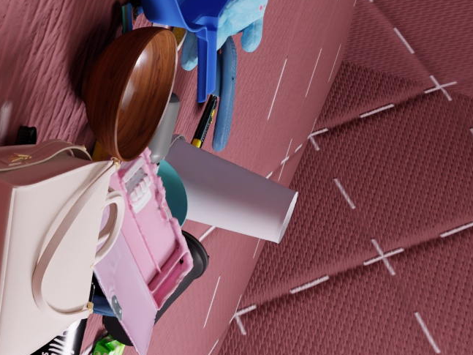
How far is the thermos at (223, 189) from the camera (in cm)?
101.9
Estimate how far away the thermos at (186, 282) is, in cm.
114.0
